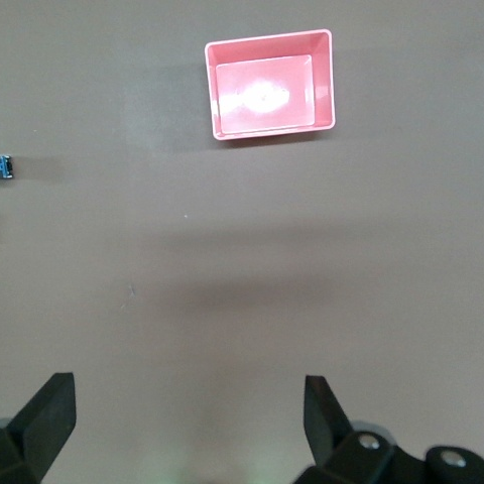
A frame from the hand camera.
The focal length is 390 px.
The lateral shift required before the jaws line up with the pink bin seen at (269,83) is 0.08 metres to the right.
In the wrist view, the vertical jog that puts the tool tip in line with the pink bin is 0.23 metres up.
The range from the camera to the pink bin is 0.51 metres.
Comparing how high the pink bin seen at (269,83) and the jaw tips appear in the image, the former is higher.
